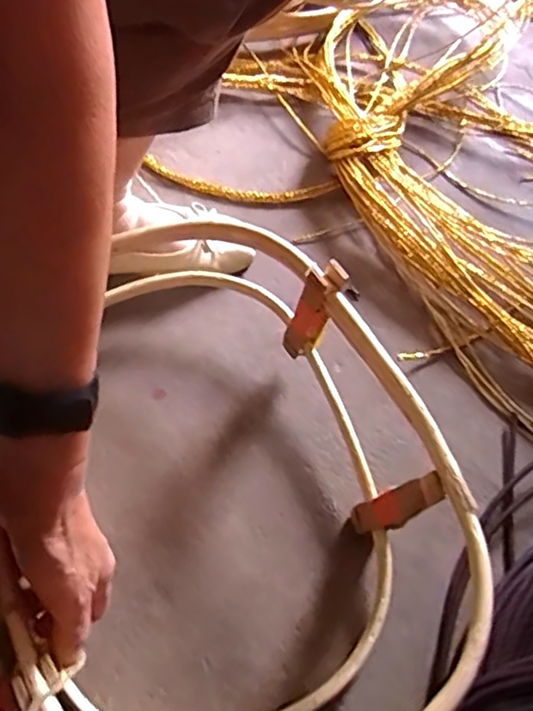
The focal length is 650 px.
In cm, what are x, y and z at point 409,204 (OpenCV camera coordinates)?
(15.1, -16.1, 68.1)

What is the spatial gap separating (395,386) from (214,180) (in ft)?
1.174

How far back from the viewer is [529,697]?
460 mm

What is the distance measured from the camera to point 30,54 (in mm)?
214

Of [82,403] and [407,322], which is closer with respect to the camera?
[82,403]

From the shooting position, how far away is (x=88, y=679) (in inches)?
19.00

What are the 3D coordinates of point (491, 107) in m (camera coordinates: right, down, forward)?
(0.290, -0.320, 0.816)

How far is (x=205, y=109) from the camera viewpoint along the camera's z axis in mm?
510

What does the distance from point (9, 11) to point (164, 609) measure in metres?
0.436

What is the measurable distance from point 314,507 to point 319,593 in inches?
2.53

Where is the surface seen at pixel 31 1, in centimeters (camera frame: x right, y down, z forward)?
(-7.9, -11.8, 20.0)

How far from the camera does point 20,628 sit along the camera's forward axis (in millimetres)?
388

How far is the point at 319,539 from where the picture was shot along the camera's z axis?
55.4 cm

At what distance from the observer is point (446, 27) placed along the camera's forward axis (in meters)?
0.909

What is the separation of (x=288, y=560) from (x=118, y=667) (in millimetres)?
146

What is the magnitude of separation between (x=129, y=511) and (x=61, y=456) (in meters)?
0.222

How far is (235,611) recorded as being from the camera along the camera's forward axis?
524 mm

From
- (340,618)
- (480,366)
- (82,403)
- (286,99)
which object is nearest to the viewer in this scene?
(82,403)

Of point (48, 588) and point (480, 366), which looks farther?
point (480, 366)

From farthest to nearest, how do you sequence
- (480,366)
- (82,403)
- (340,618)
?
(480,366)
(340,618)
(82,403)

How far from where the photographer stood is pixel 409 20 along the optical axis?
0.900 m

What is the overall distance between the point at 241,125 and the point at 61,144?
560 millimetres

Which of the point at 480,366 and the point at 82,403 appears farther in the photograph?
the point at 480,366
